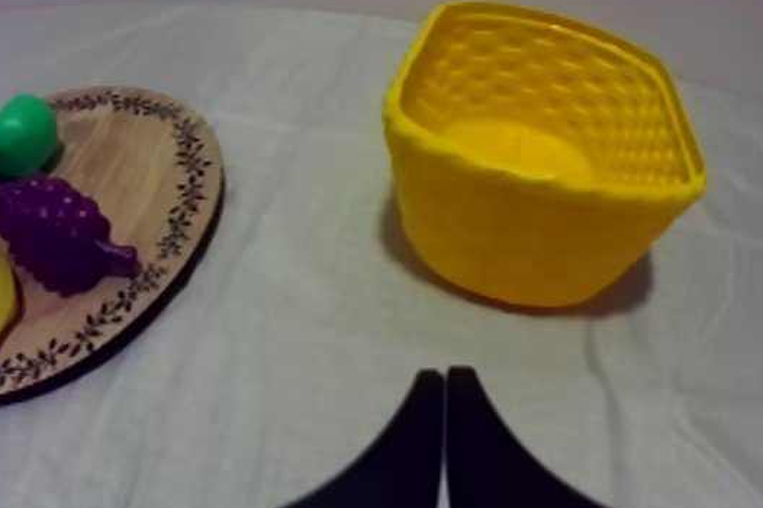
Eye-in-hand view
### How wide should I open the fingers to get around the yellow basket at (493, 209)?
16.0 cm

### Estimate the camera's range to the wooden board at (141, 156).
35.9 cm

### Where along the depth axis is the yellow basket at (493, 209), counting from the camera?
27.2 cm

